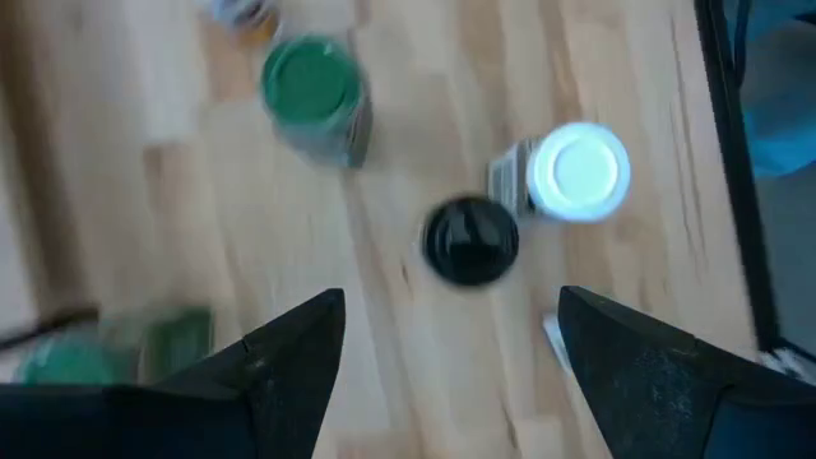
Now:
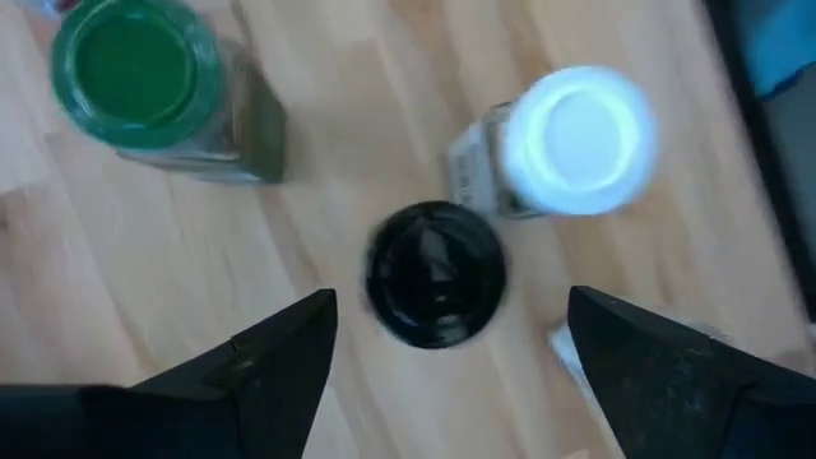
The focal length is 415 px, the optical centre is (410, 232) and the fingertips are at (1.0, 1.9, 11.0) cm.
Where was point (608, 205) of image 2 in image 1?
[595, 216]
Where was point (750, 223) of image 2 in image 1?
[723, 259]
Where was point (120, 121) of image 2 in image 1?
[293, 108]
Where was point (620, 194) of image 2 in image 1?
[604, 209]
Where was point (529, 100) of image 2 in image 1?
[548, 140]
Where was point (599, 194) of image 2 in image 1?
[590, 208]
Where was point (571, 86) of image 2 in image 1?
[577, 136]
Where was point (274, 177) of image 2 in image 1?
[357, 164]
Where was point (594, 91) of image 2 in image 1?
[592, 141]
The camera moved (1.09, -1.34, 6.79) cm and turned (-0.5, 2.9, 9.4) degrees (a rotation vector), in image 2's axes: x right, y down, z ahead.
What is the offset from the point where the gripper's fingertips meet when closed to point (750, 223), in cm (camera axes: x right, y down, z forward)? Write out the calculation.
Match in image 1: (723, 259)
Lens distortion: small
Without the rotation = (723, 259) rotated by (0.5, -2.9, -9.4) degrees = (691, 207)
Parallax in x = 691 - 750 = -59 px
Pixels from centre = 691 - 410 = 281 px
Depth = (focal length * move right - pixels from centre * move ahead) / parallax = (415 * 1.09 - 281 * 6.79) / (-59) = (452.35 - 1907.99) / (-59) = -1455.64 / (-59) = 24.7 cm
Right of the camera ~ 20.5 cm
Down from the camera ~ -0.6 cm
Offset = (right, down, depth) - fingertips = (20.5, -0.6, 24.7) - (1.0, 1.9, 11.0) = (19.5, -2.5, 13.7) cm
Between the fingers? no
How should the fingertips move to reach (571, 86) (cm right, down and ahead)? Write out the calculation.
Match in image 1: (577, 136)
Lens distortion: small
Without the rotation = (577, 136) rotated by (0.5, -2.9, -9.4) degrees = (536, 110)
Parallax in x = 536 - 571 = -35 px
Pixels from centre = 536 - 410 = 126 px
Depth = (focal length * move right - pixels from centre * move ahead) / parallax = (415 * 1.09 - 126 * 6.79) / (-35) = (452.35 - 855.54) / (-35) = -403.19 / (-35) = 11.5 cm
Right of the camera = (x - centre x) * depth / focal length = (571 - 410) * 11.5 / 415 = 4.5 cm
Down from the camera = (y - centre y) * depth / focal length = (86 - 232) * 11.5 / 415 = -4.0 cm
Offset = (right, down, depth) - fingertips = (4.5, -4.0, 11.5) - (1.0, 1.9, 11.0) = (3.5, -5.9, 0.5) cm
Between the fingers? no
